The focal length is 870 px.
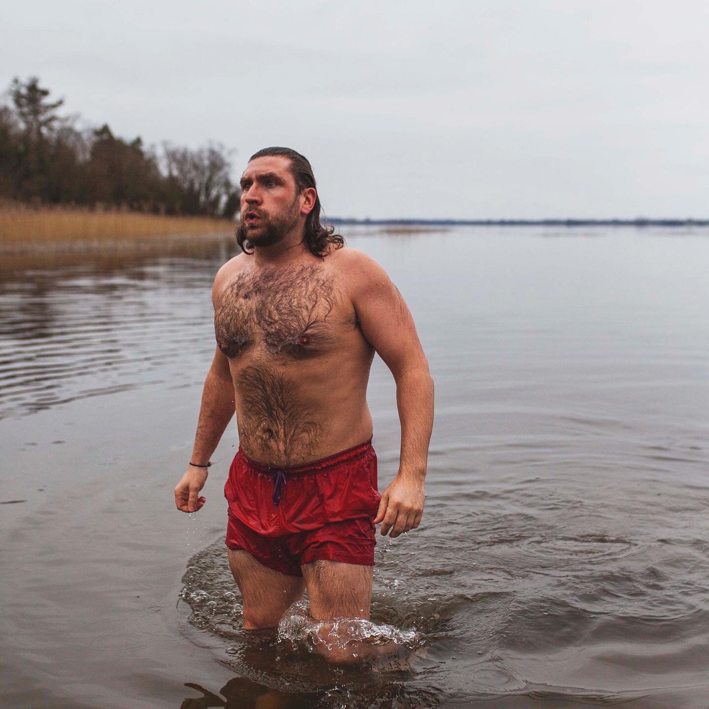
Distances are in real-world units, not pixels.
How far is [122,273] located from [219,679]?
68.9 feet

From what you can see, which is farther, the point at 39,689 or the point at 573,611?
the point at 573,611

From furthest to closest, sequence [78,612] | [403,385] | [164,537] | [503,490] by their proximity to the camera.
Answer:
1. [503,490]
2. [164,537]
3. [78,612]
4. [403,385]

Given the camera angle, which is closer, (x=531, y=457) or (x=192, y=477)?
(x=192, y=477)

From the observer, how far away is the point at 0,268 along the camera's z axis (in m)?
23.7

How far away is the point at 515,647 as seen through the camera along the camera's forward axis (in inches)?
158

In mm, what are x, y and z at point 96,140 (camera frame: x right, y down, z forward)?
(-19673, -16297, 66312)

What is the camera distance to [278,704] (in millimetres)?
3422

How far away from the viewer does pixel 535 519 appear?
5766mm

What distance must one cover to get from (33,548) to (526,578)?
283 centimetres

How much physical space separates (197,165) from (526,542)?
214 ft

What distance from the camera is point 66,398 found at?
28.3 ft

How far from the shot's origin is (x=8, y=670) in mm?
3701

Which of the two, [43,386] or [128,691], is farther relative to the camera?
[43,386]

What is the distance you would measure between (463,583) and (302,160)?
2.50m

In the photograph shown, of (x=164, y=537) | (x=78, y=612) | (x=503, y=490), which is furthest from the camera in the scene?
(x=503, y=490)

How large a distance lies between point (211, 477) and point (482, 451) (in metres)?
2.29

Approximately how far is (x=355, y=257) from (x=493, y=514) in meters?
2.88

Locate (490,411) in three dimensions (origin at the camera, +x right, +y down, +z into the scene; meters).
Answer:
(1.36, 0.57, 8.68)

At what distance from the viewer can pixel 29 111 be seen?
5697 centimetres

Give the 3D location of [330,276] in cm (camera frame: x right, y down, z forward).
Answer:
(-10, -32, 359)

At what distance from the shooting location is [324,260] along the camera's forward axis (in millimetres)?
3654

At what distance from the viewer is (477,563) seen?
5066 mm
